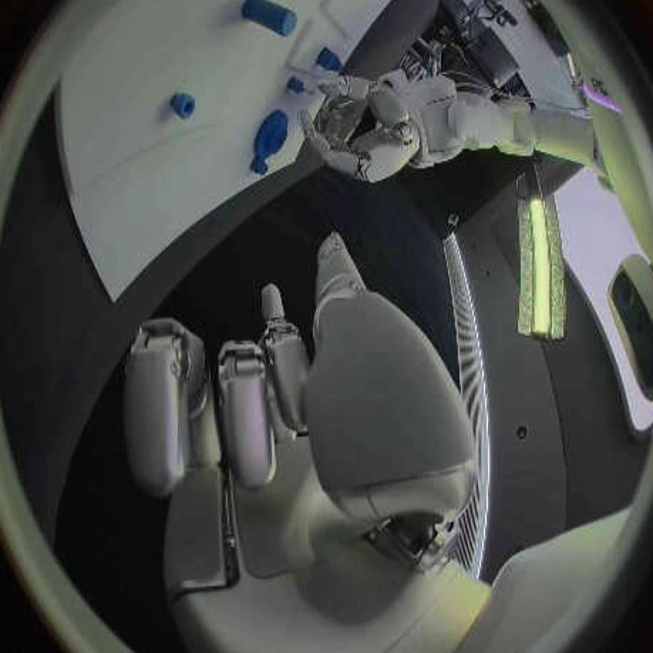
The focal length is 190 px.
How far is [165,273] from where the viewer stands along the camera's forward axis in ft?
0.690

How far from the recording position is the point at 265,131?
0.629 feet

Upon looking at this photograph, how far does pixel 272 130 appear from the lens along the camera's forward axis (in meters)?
0.199

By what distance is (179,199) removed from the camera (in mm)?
149

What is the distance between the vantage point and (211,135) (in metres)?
0.130

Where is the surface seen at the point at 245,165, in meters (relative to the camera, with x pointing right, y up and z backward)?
(-0.115, 0.181, -0.221)

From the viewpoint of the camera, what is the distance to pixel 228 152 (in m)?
0.172

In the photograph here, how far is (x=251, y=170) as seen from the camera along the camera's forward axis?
0.794ft

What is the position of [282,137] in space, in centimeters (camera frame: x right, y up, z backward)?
(-6.4, 22.0, -22.2)

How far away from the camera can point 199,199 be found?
182 mm

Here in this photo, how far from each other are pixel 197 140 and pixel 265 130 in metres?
0.108

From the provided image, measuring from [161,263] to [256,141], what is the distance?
0.595 feet

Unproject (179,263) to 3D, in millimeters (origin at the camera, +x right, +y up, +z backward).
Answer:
(-220, 74, -233)

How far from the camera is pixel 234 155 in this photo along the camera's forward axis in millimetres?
184
